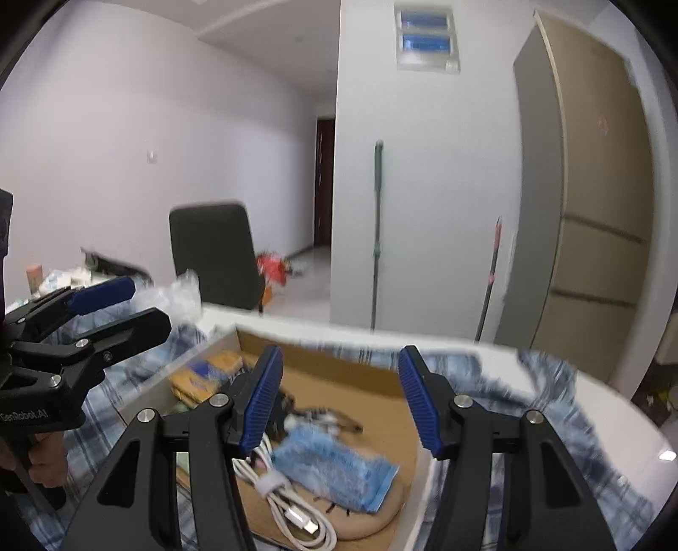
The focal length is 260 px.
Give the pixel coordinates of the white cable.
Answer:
(288,509)

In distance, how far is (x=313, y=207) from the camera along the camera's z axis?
161.55 inches

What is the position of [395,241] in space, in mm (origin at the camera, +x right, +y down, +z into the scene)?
(290, -205, 1264)

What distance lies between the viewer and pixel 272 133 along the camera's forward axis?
264.9 cm

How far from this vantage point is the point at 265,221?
9.475 ft

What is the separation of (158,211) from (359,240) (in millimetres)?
1440

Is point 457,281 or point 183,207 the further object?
point 457,281

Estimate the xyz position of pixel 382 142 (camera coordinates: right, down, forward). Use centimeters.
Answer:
(22.2, -69.0, 113.5)

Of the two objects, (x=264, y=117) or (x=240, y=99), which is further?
(x=264, y=117)

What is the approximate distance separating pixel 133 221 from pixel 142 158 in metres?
0.437

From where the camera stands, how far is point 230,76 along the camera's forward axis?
1731 millimetres

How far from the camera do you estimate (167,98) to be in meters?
1.230

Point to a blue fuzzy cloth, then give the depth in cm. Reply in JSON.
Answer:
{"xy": [334, 471], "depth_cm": 13.4}

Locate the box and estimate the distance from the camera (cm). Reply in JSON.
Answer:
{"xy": [339, 373], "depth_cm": 26.1}

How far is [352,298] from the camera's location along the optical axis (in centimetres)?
143.3

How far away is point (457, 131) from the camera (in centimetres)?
99.7

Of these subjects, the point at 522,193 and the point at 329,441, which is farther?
the point at 522,193

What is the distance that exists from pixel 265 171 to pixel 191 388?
2.927 metres

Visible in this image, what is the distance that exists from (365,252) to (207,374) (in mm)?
1166

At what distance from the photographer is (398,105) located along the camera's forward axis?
1044mm
